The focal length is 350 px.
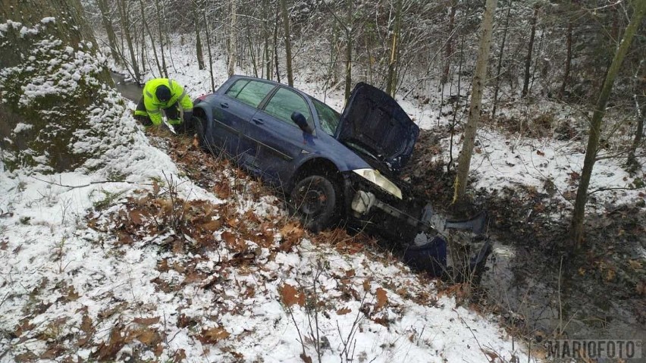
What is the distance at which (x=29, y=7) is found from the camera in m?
3.17

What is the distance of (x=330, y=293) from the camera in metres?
3.29

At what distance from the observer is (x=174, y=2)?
23.3 meters

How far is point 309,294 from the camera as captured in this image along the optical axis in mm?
3131

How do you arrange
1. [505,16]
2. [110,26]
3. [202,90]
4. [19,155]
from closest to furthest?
[19,155] < [505,16] < [202,90] < [110,26]

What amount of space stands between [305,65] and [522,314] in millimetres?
15457

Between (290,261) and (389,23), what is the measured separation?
30.1 ft

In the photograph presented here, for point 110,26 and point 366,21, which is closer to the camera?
point 366,21

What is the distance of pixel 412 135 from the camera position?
558 centimetres

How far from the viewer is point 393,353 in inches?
107

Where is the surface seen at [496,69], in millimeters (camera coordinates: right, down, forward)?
(6523, -4225, 13180)

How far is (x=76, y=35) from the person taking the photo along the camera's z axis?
354 cm

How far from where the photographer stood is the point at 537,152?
27.3 feet

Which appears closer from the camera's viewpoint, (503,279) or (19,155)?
(19,155)

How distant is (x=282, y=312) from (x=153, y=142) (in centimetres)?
336

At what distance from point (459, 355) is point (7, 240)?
12.5 ft

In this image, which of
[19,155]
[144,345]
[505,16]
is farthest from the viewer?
[505,16]

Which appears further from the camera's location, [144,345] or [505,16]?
[505,16]

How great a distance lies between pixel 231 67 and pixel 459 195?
468 inches

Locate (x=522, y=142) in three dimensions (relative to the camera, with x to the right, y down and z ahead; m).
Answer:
(5.19, -1.03, 9.12)

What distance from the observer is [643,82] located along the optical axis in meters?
8.02

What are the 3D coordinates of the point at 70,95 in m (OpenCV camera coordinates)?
(-2.43, -0.82, 3.37)

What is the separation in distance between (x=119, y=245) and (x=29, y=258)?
0.59 m
